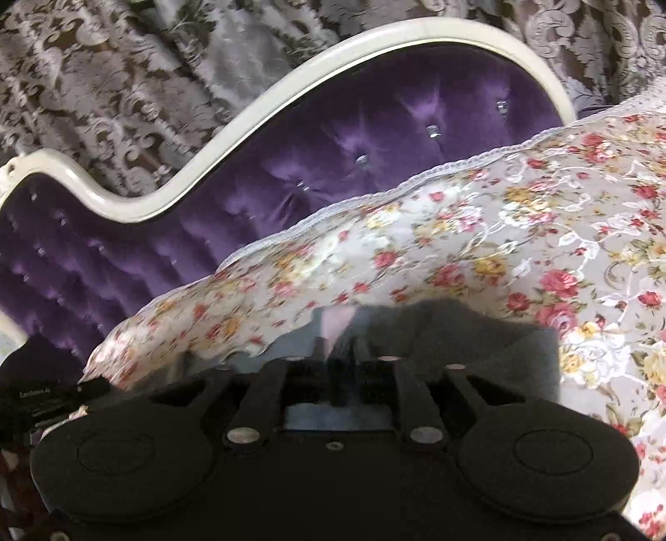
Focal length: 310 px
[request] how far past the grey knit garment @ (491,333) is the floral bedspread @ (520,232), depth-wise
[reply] Subtracting the depth of the grey knit garment @ (491,333) from that of the floral bedspread @ (520,232) gives 6.1 centimetres.
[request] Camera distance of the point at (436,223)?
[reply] From the lens, the point at (436,223) is about 26.2 centimetres away.
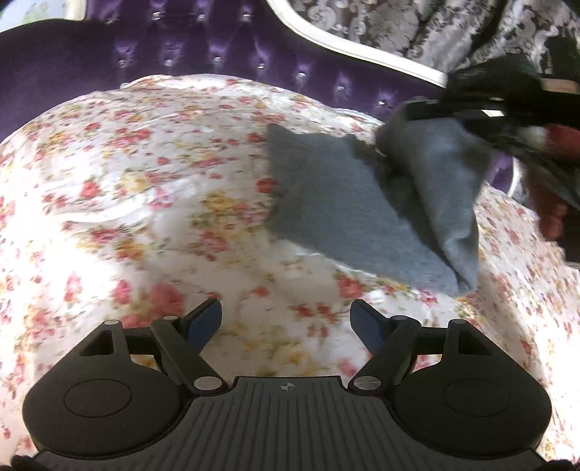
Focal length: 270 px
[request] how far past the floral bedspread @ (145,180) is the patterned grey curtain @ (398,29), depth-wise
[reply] Subtracting the depth of the floral bedspread @ (145,180) from that of the patterned grey curtain @ (398,29) gives 20.6 centimetres.
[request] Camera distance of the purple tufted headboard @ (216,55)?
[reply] From the lens, the purple tufted headboard @ (216,55) is about 46.3 centimetres away.
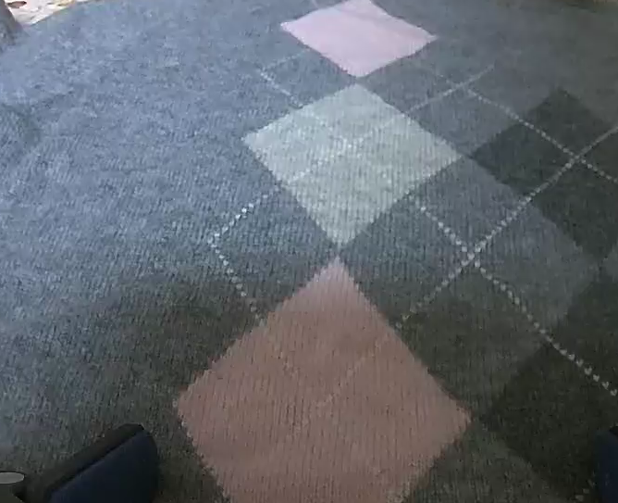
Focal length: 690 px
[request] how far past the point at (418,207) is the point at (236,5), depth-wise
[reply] Subtracting the depth of the point at (418,207) from that of the point at (236,5) gives 11.3 centimetres.
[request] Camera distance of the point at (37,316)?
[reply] From the lens, the point at (37,316) is about 16.3 centimetres away.
